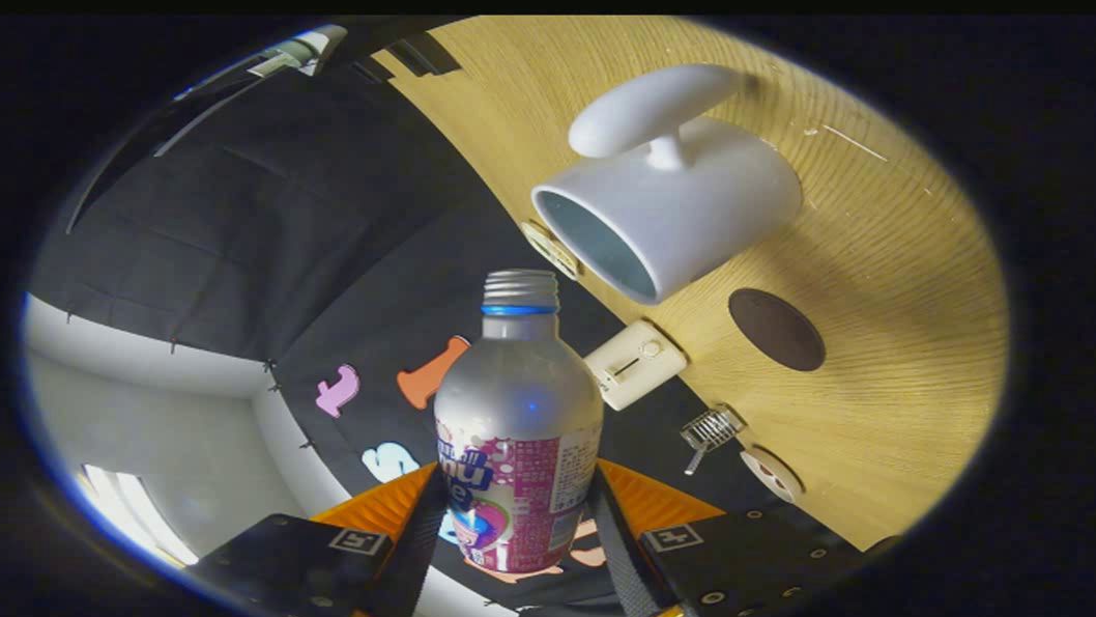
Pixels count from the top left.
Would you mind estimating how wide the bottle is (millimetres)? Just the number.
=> 56
